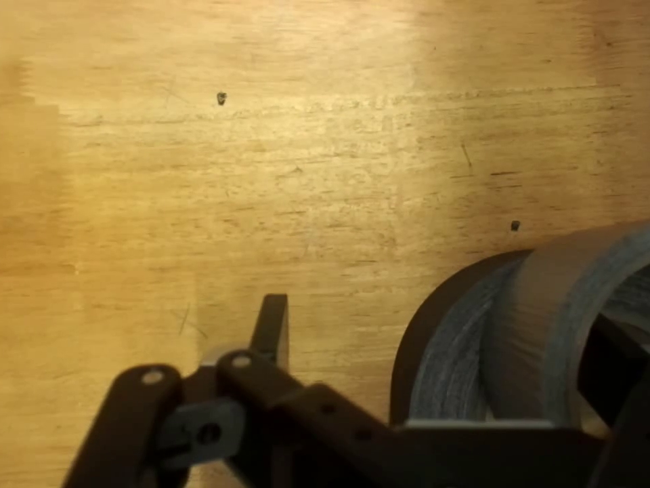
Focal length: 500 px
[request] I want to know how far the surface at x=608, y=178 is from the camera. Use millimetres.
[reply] Looks like 222 millimetres.
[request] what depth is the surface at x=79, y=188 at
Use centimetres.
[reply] Its depth is about 22.3 centimetres.
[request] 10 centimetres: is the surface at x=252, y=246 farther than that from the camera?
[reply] Yes.
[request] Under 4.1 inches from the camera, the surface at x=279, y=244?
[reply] No.
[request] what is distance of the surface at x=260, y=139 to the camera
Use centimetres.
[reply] Its depth is about 22.4 centimetres.
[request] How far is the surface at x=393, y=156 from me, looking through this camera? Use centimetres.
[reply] About 22.3 centimetres.
